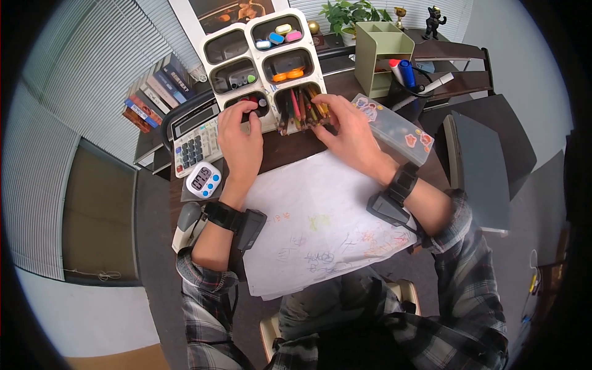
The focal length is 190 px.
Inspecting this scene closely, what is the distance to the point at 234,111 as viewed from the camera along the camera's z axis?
0.28m

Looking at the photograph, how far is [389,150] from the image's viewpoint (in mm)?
319

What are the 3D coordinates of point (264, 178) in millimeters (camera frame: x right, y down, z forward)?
(-45, 0, 332)

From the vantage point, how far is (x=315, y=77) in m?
0.28

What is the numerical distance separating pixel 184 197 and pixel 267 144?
215 mm

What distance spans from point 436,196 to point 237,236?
0.32m

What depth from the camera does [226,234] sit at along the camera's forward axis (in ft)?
0.94

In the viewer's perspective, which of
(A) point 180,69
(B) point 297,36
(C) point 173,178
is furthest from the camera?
(A) point 180,69

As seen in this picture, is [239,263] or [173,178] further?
[173,178]

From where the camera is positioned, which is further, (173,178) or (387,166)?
(173,178)

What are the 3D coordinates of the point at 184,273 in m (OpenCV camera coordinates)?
(-0.161, 0.144, 0.230)

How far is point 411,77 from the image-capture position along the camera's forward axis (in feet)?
0.79

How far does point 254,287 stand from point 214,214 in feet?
0.45

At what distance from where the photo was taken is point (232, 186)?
0.948 ft

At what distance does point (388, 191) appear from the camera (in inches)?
10.10

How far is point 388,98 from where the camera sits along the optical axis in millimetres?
327

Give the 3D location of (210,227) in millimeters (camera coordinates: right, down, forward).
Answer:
(-128, 77, 276)

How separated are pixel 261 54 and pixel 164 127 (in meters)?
0.32

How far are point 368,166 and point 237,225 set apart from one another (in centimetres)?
22.0

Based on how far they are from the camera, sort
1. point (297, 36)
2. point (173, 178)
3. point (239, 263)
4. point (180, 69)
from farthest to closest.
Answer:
point (180, 69) → point (173, 178) → point (239, 263) → point (297, 36)

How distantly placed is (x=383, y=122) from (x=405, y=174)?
0.14 metres

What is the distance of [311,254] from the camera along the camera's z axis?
0.28 metres

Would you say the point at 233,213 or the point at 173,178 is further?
the point at 173,178
